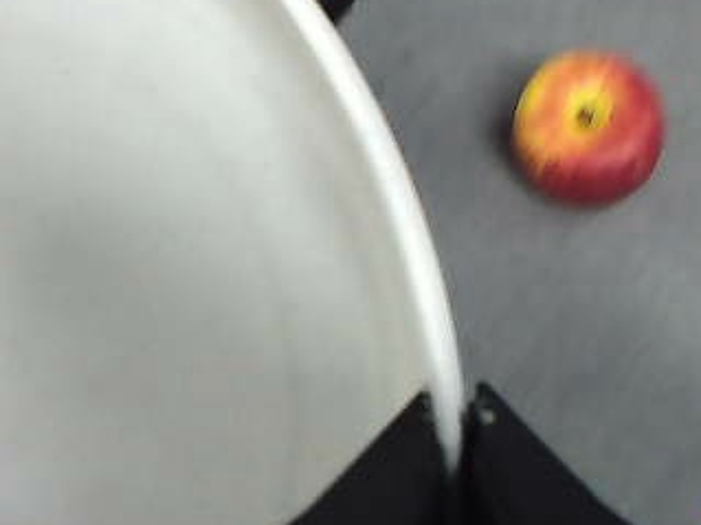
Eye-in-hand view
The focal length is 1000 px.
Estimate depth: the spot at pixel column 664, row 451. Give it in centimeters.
45.0
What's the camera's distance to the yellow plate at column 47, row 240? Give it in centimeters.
18.0
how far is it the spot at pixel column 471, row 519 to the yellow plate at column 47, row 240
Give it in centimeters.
9.9
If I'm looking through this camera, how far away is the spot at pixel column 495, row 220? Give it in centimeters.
50.2
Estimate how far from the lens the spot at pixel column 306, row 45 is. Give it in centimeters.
12.4
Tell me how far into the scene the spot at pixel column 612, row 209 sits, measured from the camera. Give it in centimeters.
49.6
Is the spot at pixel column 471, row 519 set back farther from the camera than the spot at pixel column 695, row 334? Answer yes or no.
No
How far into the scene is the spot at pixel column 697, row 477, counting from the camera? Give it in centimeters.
44.4
